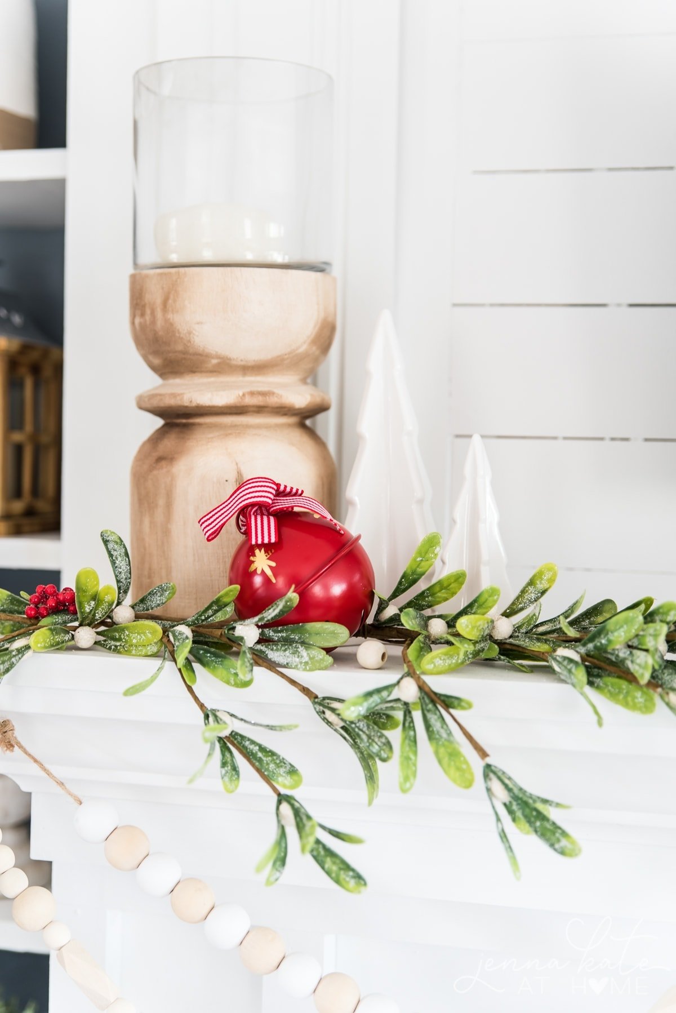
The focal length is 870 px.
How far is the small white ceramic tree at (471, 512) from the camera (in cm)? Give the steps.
Opposite edges: (472, 436), (501, 611)
True span: about 12.3 cm
Span in pixels = sqrt((501 - 472)^2 + (611 - 436)^2) = 177 px
Depth = focal length * true span / span in pixels = 870 * 12.3 / 177 = 60.5 cm
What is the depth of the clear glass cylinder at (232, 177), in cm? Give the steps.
Opposite edges: (232, 57), (232, 264)
True span: about 15.9 cm
Span in pixels = 264 - 57 = 207 px
Depth = focal length * true span / span in pixels = 870 * 15.9 / 207 = 66.8 cm
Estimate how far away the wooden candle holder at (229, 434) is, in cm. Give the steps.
Opposite edges: (188, 267), (188, 616)
True span: about 24.6 cm
Span in pixels = 616 - 267 = 349 px
Depth = focal length * true span / span in pixels = 870 * 24.6 / 349 = 61.3 cm
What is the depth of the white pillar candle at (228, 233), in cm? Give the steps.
Opposite edges: (153, 232), (284, 232)
True span: about 9.3 cm
Span in pixels = 284 - 153 = 131 px
Depth = focal length * true span / span in pixels = 870 * 9.3 / 131 = 61.8 cm
